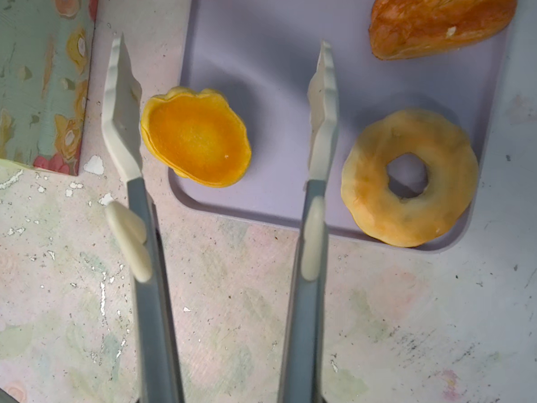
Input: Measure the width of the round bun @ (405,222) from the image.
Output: 0.100 m
